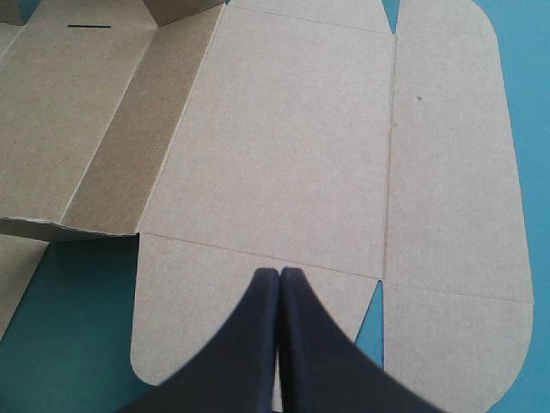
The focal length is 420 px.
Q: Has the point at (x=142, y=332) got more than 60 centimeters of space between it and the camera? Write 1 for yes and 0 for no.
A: 0
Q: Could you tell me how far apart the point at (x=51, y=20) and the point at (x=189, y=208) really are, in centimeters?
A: 34.2
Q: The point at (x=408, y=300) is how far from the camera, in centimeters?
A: 29.8
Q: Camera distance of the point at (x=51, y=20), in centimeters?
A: 52.0
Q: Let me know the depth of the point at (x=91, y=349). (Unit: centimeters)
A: 29.9
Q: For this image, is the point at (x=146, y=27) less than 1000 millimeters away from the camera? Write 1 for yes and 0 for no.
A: 1
